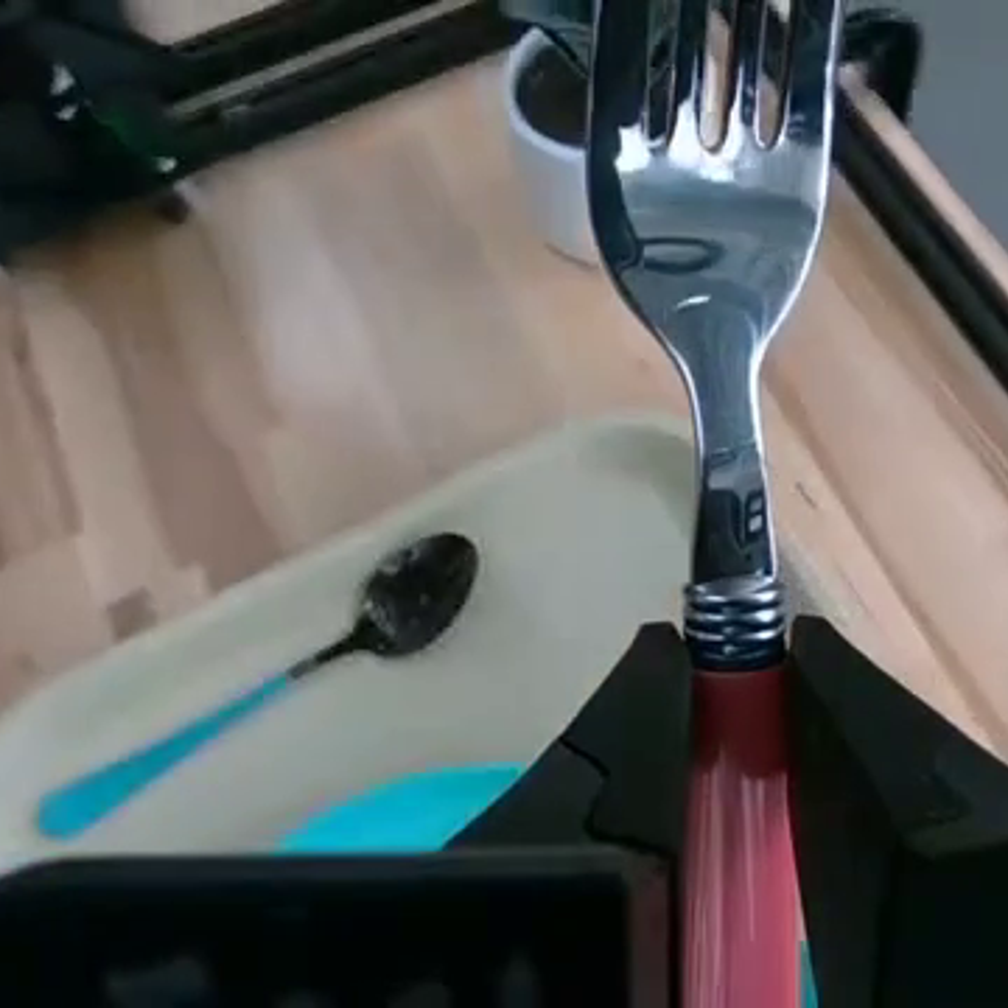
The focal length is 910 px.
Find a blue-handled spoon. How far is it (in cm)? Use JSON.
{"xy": [418, 586], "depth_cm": 37.8}
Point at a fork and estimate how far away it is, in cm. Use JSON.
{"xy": [707, 180], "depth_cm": 9.7}
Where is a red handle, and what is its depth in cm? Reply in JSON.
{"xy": [743, 897], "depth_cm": 9.0}
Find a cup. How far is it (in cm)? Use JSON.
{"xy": [544, 82], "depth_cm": 42.8}
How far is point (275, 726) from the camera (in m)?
0.377
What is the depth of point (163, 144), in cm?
47.8
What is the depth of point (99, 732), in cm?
37.5
